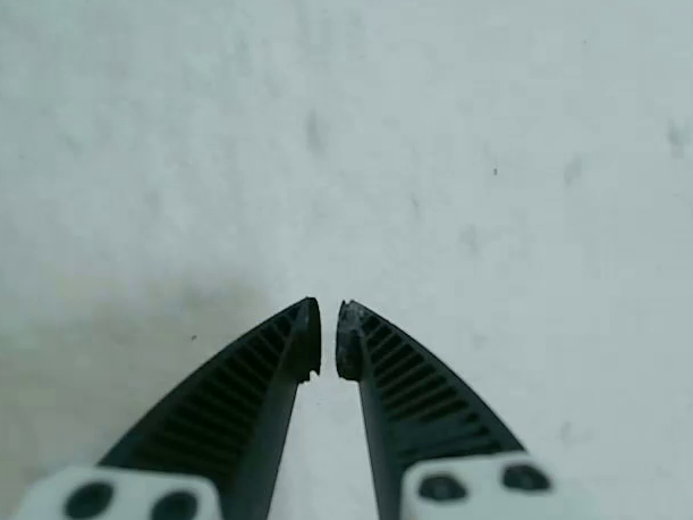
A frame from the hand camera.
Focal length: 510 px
How far into the scene is the surface at x=462, y=191, counting from the camera?
A. 17.6 cm
B. 8.5 cm
A
Depth to the surface at x=647, y=33, please.
A. 21.7 cm
B. 13.4 cm
C. 35.1 cm
D. 8.3 cm
A
What's the depth to the surface at x=369, y=284?
A. 65.1 cm
B. 16.0 cm
C. 131.2 cm
D. 32.3 cm
B
Range to the surface at x=546, y=497?
A. 19.9 cm
B. 12.0 cm
C. 4.4 cm
D. 7.2 cm
D
